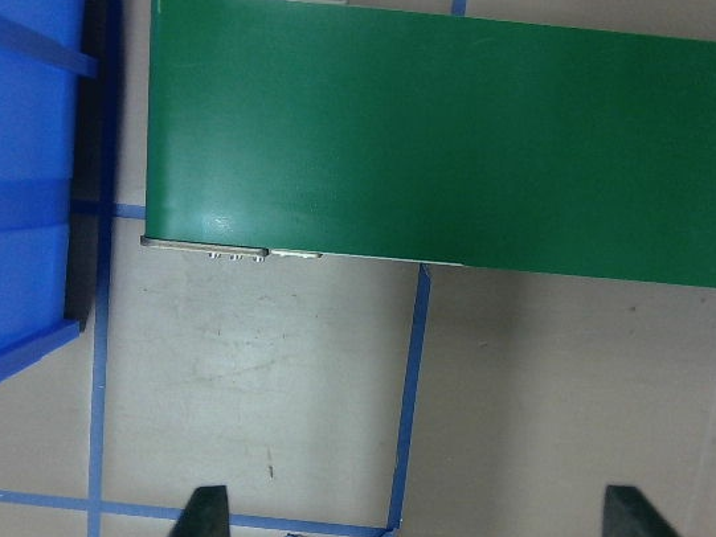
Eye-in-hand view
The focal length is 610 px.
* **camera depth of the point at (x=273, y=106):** 14.9 inches
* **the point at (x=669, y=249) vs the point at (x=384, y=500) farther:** The point at (x=384, y=500)
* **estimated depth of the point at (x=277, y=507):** 19.4 inches
